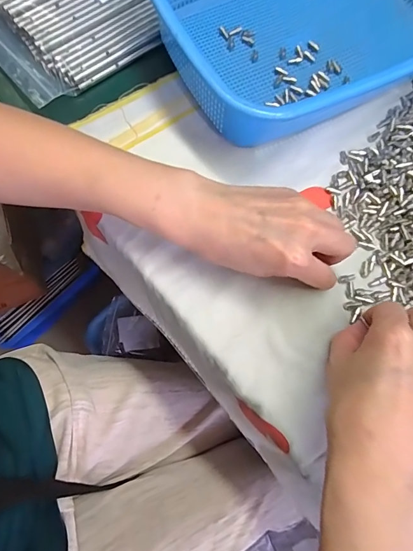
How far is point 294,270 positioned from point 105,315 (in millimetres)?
768

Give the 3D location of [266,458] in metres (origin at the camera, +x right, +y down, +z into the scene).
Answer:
(0.054, 0.178, 0.389)

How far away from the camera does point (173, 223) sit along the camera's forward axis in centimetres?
25.1

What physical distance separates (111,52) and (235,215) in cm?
23.2

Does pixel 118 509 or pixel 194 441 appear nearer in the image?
pixel 118 509

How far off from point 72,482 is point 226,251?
317mm

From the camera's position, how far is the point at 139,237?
0.301m

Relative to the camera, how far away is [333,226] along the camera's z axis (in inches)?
10.22

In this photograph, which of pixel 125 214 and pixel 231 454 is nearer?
pixel 125 214

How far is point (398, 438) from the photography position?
0.697ft

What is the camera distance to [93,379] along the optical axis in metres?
0.448

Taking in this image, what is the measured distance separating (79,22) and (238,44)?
0.510 ft

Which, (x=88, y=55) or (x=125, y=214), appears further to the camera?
(x=88, y=55)

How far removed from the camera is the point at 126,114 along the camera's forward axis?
34.3cm

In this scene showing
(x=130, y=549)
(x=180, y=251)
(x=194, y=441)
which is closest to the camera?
(x=180, y=251)

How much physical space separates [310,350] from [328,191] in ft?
0.449

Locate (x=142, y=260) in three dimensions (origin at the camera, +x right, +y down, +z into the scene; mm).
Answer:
(-54, -13, 299)

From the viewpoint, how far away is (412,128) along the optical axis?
0.356 metres

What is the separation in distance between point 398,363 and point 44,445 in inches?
13.72

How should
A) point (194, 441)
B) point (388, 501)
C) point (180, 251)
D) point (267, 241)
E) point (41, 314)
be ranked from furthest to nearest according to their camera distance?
point (41, 314) > point (194, 441) > point (180, 251) > point (267, 241) > point (388, 501)

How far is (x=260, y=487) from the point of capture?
44.7 centimetres

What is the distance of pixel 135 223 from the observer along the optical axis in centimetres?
25.2

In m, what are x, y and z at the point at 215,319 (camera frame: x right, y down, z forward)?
(0.003, 0.032, 0.288)
